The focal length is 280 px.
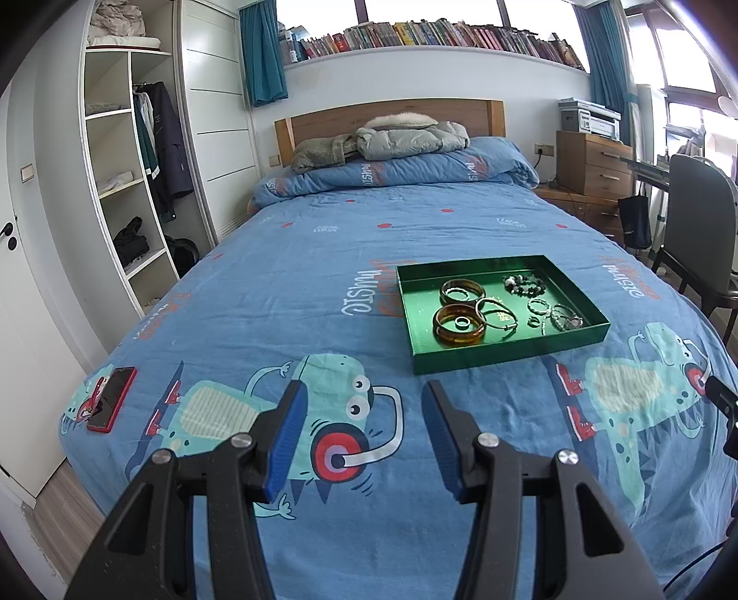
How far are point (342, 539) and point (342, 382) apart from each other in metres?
0.190

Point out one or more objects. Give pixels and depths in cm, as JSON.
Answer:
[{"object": "bed", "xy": [277, 277], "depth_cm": 61.4}, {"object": "green tray", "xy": [508, 357], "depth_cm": 31.7}]

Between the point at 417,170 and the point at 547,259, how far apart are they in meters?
1.045

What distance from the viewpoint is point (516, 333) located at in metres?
0.359

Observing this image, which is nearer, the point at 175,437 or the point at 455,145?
the point at 175,437

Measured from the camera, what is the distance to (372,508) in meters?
0.214

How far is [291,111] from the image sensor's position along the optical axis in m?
1.604

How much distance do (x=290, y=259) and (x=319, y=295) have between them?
229 millimetres

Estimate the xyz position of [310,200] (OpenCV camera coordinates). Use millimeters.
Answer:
(-264, -534, 1280)

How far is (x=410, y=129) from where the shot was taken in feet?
4.304

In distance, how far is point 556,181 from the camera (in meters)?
1.625

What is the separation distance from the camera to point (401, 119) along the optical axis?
1314 mm

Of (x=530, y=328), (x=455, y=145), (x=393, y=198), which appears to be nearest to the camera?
(x=530, y=328)

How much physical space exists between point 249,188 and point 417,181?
1193 millimetres

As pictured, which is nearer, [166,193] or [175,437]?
[175,437]

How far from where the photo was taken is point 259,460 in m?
0.071

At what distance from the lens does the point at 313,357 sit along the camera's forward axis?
38.2 cm

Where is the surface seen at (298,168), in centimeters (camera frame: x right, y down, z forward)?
(-35.6, -76.1, 135.1)
